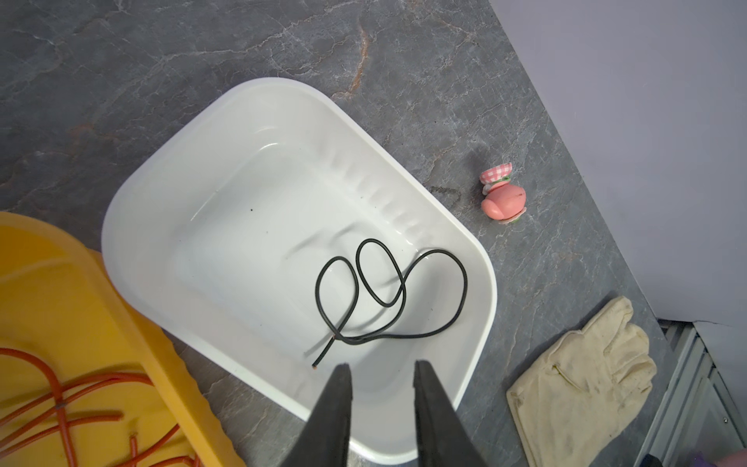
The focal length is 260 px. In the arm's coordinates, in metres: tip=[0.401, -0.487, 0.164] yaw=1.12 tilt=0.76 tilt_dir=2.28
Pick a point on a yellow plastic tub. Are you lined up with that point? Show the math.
Yellow plastic tub: at (68, 322)
Going straight down, the gripper lands at: (316, 331)
Gap right in the picture ≈ -0.156 m
Gap up in the picture ≈ 0.013 m
Picture right, in the arm's axes = (cos(yaw), sin(yaw)) = (cos(1.12), sin(1.12)) = (0.436, 0.900)
Picture up, in the arm's axes = (-sin(yaw), cos(yaw)) = (-0.900, 0.436)
Move = gap right × picture right + gap up × picture up = -0.156 × (0.436, 0.900) + 0.013 × (-0.900, 0.436) = (-0.080, -0.135) m
Goal = tip + move = (0.401, -0.487) + (-0.080, -0.135) = (0.321, -0.622) m
Length of the move = √((-0.080)² + (-0.135)²) = 0.157 m
Lined up (within 0.02 m)? 0.157 ≥ 0.02, so no
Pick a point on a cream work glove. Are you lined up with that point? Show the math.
Cream work glove: at (579, 394)
Going straight down, the gripper lands at: (316, 331)
Gap right in the picture ≈ 0.312 m
Gap up in the picture ≈ -0.081 m
Picture right, in the arm's axes = (cos(yaw), sin(yaw)) = (cos(1.12), sin(1.12)) = (0.436, 0.900)
Picture up, in the arm's axes = (-sin(yaw), cos(yaw)) = (-0.900, 0.436)
Move = gap right × picture right + gap up × picture up = 0.312 × (0.436, 0.900) + (-0.081) × (-0.900, 0.436) = (0.209, 0.245) m
Goal = tip + move = (0.401, -0.487) + (0.209, 0.245) = (0.610, -0.242) m
Length of the move = √(0.209² + 0.245²) = 0.322 m
Lined up (within 0.02 m)? 0.322 ≥ 0.02, so no
